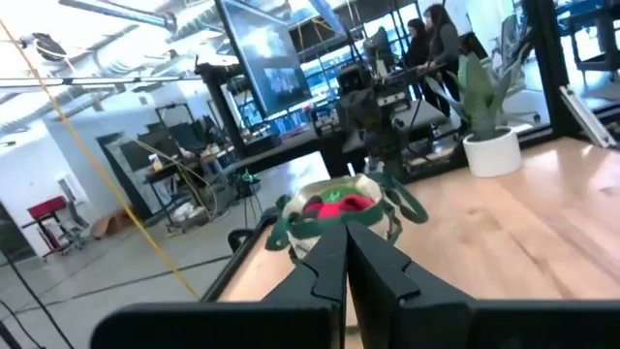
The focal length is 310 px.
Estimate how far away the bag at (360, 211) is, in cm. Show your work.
Actual span: about 17.8 cm
Opposite edges: (276, 225), (417, 202)
Apparent span = sqrt((417 - 276)^2 + (225 - 202)^2) = 143 px
Distance from the camera = focal length * actual span / apparent span = 310 * 17.8 / 143 = 38.6 cm
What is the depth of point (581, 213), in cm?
41.1
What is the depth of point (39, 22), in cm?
392.9
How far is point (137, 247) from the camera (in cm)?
449.4
